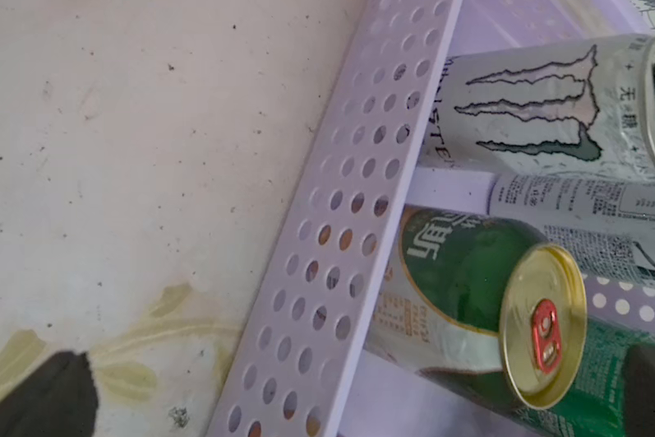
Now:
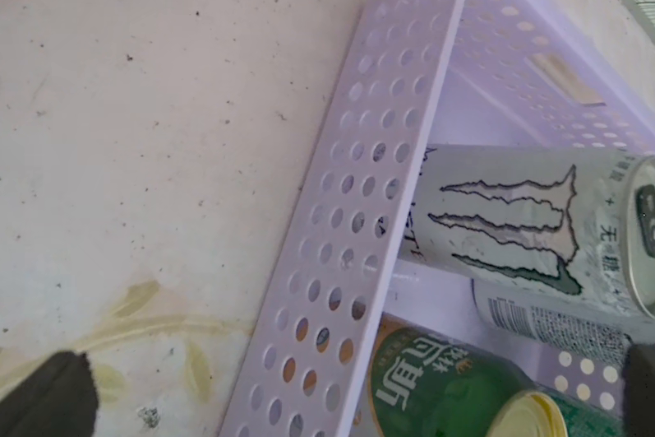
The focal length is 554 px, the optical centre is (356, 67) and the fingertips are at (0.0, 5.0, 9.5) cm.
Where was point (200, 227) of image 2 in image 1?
[232, 233]
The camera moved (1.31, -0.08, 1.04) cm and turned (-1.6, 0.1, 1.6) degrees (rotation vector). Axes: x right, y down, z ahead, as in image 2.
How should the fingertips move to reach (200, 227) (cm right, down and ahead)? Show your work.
In image 1: (232, 233)
Lens distortion: small
Corrected for the turn = (232, 233) rotated by (1.6, -0.1, -1.6) degrees = (236, 220)
Parallax in x = 236 - 200 = 36 px
Pixels from centre = 236 - 356 = -120 px
Depth = (focal length * move right - pixels from centre * move ahead) / parallax = (554 * 1.31 - (-120) * 1.04) / 36 = (725.74 - (-124.8)) / 36 = 850.54 / 36 = 23.6 cm
Right of the camera ≈ -6.6 cm
Down from the camera ≈ 6.4 cm
Offset = (right, down, depth) - fingertips = (-6.6, 6.4, 23.6) - (0.0, 5.0, 9.5) = (-6.6, 1.4, 14.1) cm
Between the fingers? no
